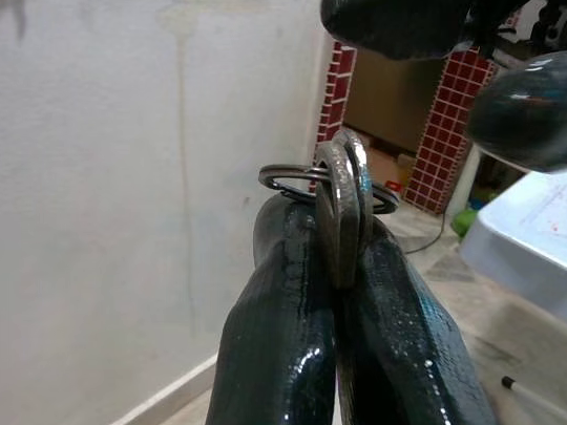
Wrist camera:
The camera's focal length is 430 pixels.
From this vantage point, how far off is point 1,139? Answer in metres.
=> 0.453 m
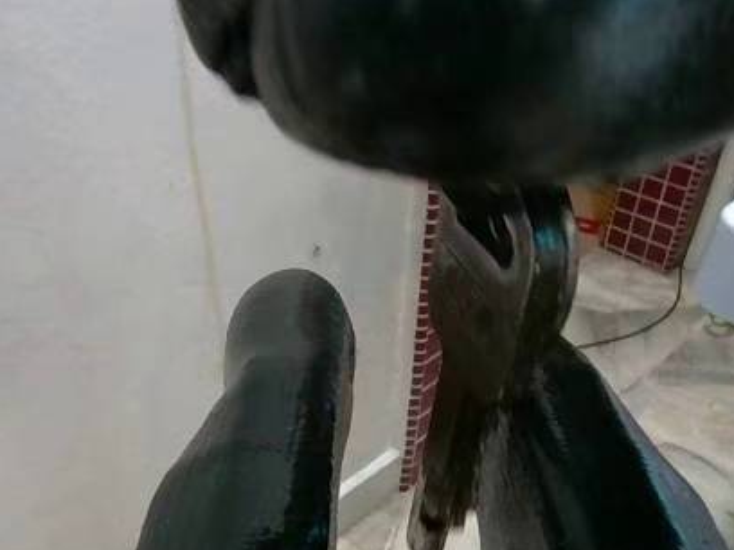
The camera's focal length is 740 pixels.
From this vantage point, how far off is point 108,337? Answer in metres.
=> 0.637 m
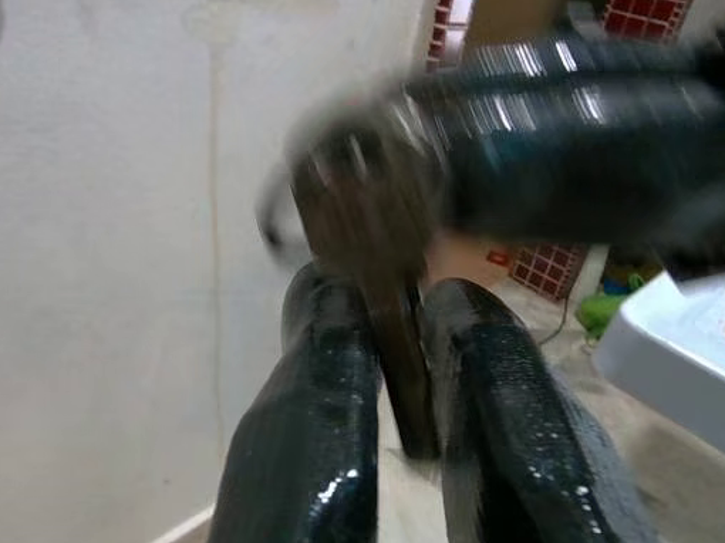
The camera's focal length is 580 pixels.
From this vantage point, how far off is point 263,110? Answer in metres.
=> 0.624 m
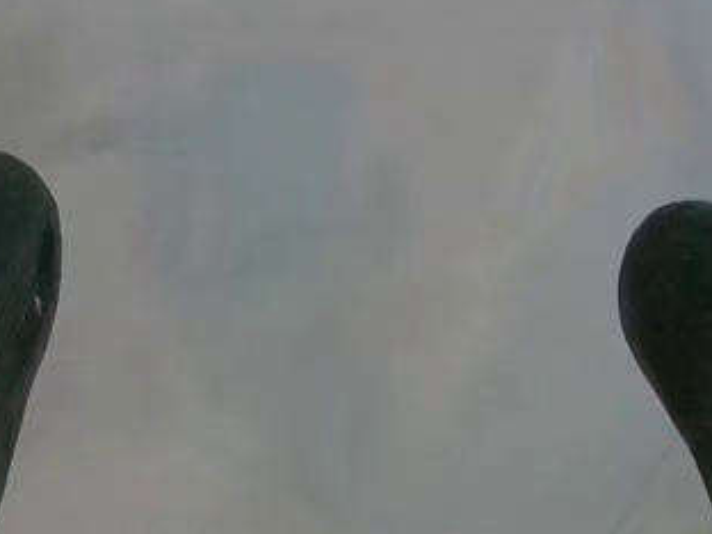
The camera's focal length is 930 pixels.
From this vantage point, how far off is point 482,320? Answer in metres.
=> 0.499 m
